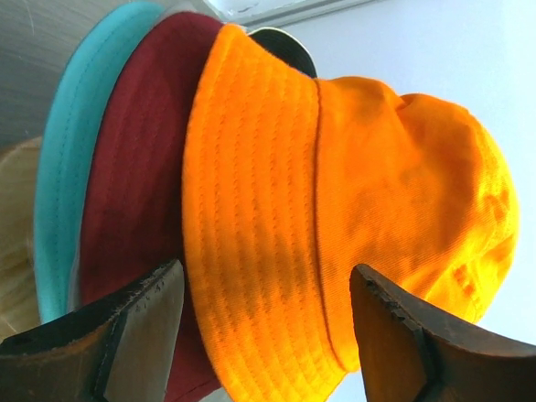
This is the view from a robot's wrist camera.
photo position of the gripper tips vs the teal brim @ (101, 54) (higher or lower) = lower
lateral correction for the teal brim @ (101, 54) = left
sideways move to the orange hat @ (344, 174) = 3.3 cm right
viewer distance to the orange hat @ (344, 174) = 16.5 cm
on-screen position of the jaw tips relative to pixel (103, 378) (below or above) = above
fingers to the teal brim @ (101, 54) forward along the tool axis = 6.3 cm
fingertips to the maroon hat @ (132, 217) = 5.4 cm
